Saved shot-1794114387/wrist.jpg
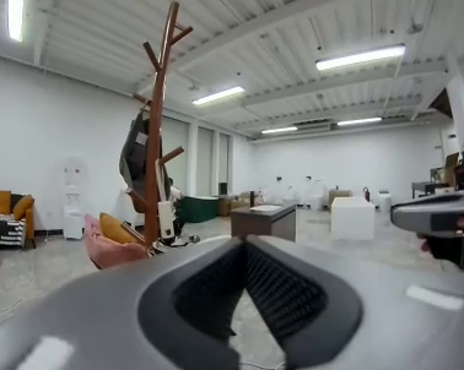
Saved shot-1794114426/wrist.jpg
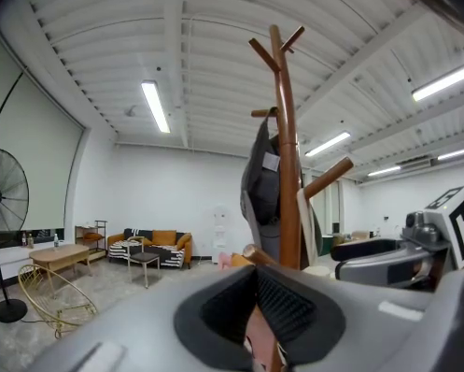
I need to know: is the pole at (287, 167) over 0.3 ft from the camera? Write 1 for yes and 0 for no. 1
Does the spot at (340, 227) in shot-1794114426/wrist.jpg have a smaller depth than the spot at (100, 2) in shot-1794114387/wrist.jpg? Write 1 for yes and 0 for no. 0
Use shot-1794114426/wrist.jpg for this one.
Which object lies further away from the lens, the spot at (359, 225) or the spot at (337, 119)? The spot at (359, 225).
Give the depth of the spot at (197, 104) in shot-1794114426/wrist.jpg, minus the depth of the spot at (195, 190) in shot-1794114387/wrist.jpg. -8.4 ft.
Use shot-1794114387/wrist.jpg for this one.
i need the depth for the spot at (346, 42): 5.7 ft.
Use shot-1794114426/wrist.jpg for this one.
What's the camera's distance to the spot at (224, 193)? 11.1 ft.
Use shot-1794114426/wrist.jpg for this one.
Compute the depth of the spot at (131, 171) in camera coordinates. 10.1 ft.
